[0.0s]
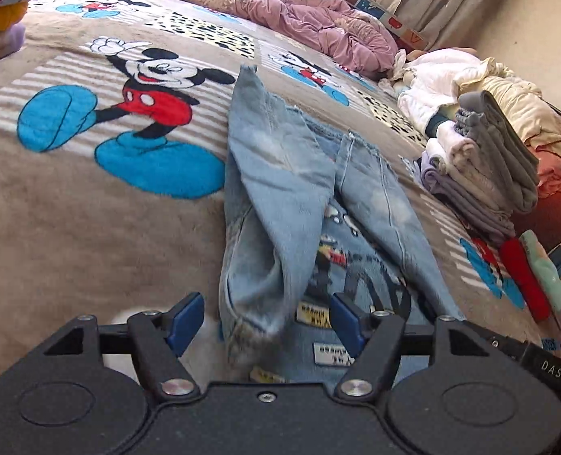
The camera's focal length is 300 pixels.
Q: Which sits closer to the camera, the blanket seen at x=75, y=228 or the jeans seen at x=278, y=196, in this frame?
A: The blanket.
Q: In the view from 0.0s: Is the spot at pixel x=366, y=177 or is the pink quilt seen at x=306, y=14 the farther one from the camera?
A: The pink quilt seen at x=306, y=14.
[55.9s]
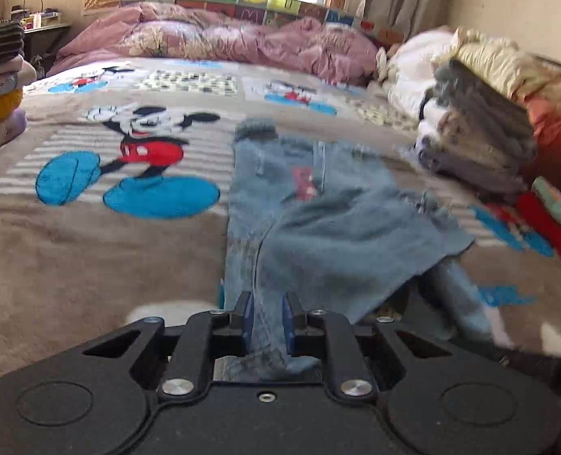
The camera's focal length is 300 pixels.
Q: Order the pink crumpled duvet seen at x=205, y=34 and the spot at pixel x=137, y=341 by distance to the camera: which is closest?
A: The spot at pixel x=137, y=341.
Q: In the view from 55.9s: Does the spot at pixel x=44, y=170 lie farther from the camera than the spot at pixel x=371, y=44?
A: No.
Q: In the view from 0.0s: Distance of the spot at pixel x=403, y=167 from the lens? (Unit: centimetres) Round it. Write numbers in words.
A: Fifty-two centimetres.
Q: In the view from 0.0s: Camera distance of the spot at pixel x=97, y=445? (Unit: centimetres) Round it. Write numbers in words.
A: Four centimetres.
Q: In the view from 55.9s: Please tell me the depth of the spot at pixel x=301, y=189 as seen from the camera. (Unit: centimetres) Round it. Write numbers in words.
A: Thirty-two centimetres.
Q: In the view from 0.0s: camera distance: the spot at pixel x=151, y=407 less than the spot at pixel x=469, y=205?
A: Yes.
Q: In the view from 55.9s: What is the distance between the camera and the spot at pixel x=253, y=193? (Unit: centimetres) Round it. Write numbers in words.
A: Twenty-nine centimetres.
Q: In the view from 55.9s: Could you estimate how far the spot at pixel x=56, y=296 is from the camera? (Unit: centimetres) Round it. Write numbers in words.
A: Sixteen centimetres.
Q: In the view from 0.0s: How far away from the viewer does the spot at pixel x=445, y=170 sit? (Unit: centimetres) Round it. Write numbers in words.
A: Fifty centimetres.
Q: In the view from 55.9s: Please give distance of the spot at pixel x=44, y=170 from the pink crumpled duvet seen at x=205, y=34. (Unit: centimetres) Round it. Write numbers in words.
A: One hundred twenty-five centimetres.
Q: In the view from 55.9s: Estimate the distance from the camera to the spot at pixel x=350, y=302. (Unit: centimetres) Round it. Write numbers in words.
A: Eighteen centimetres.
